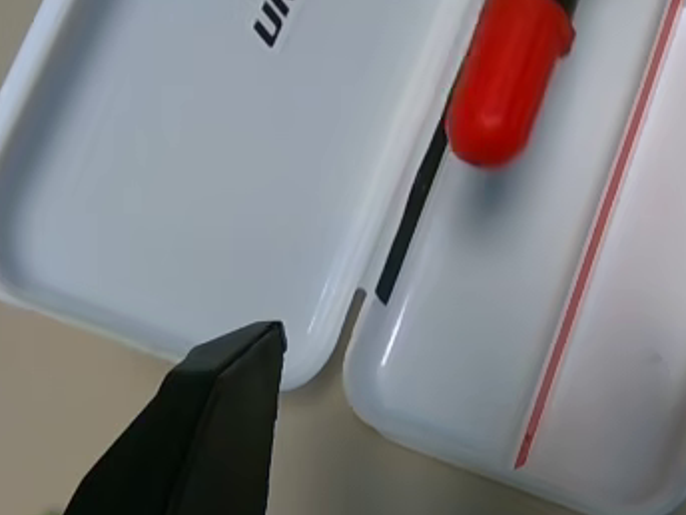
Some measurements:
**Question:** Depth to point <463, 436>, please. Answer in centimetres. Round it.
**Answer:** 18 centimetres

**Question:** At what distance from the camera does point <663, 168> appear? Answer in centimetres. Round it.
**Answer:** 19 centimetres

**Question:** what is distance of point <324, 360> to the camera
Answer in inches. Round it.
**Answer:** 7 inches

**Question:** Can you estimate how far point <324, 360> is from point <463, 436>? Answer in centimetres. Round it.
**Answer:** 4 centimetres

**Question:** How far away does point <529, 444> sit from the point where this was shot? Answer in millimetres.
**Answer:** 177 millimetres

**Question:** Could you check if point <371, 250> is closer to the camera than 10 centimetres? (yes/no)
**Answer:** No

